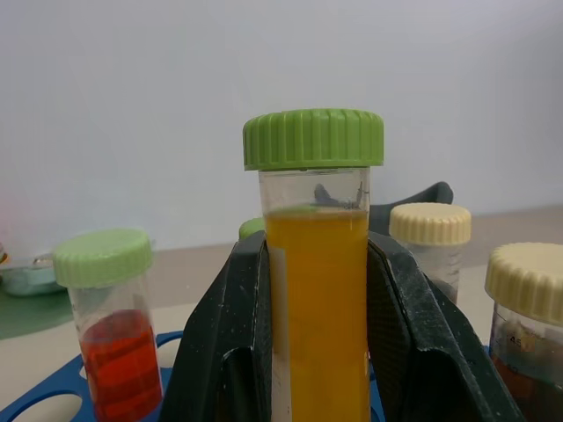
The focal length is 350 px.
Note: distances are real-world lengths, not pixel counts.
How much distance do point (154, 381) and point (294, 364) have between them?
0.338 feet

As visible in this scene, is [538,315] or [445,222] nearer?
[538,315]

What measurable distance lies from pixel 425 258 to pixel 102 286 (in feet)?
0.444

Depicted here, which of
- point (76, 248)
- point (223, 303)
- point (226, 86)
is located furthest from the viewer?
point (226, 86)

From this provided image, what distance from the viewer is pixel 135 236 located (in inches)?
5.94

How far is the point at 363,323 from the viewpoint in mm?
87

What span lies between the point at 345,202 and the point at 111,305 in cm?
11.1

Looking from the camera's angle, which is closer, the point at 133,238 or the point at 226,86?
the point at 133,238

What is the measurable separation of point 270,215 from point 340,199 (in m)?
0.017

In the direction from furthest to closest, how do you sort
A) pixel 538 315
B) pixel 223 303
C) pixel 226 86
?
pixel 226 86 > pixel 538 315 > pixel 223 303

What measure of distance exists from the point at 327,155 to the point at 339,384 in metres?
0.056

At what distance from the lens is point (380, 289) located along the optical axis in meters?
0.076

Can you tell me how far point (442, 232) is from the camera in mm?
146

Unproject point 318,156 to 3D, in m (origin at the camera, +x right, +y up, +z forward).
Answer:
(0.007, 0.012, 0.073)

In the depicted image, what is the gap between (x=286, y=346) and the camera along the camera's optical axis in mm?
85

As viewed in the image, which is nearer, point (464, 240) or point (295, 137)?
point (295, 137)

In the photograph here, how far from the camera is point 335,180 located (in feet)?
0.253

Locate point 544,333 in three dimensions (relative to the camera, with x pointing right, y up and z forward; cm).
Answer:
(7.8, -3.6, 10.3)

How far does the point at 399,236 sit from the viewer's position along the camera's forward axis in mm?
160

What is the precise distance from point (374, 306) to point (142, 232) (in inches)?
4.40

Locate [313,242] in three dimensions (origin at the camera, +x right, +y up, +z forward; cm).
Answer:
(0.7, -0.7, 7.9)

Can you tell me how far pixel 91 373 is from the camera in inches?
5.75

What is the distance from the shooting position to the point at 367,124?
0.252ft
